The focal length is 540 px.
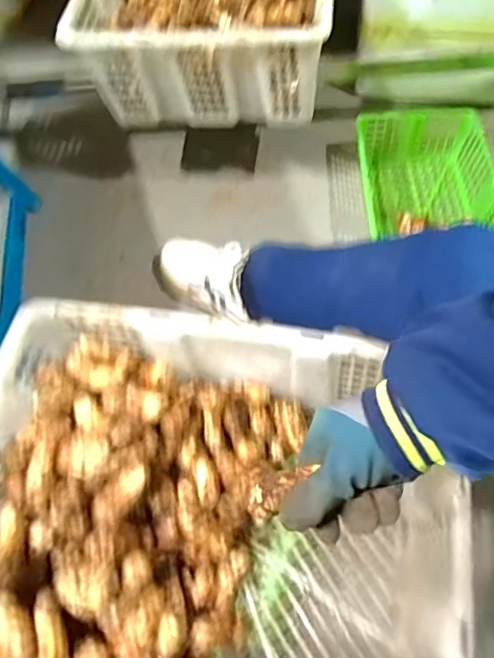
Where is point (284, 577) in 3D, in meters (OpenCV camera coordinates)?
(0.047, 0.265, 0.641)

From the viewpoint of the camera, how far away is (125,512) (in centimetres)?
58.6

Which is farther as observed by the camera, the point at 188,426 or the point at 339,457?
the point at 188,426

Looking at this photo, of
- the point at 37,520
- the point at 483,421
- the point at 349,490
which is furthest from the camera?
the point at 37,520

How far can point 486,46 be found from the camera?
0.848 metres

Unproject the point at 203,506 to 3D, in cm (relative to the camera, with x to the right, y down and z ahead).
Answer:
(-4.1, 18.0, 61.5)

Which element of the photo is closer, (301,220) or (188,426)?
(188,426)

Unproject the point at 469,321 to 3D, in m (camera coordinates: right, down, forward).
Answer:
(0.150, -0.007, 0.349)

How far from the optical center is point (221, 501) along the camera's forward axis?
629 mm

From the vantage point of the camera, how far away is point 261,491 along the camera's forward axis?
0.423m

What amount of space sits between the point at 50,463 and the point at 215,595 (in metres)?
0.219

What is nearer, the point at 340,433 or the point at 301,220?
the point at 340,433

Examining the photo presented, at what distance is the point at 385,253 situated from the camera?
0.539m

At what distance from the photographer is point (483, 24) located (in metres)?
0.821

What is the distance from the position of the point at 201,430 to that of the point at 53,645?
8.90 inches

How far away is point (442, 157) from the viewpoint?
94.0cm

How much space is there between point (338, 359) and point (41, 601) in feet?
1.154

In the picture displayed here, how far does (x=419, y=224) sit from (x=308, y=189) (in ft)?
0.729

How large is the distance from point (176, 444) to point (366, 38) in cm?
74.7

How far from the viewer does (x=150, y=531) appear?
0.613 metres

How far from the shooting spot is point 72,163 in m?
1.016

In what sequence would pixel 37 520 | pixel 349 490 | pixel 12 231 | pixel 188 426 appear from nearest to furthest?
pixel 349 490, pixel 37 520, pixel 188 426, pixel 12 231

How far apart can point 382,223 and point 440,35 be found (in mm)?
355
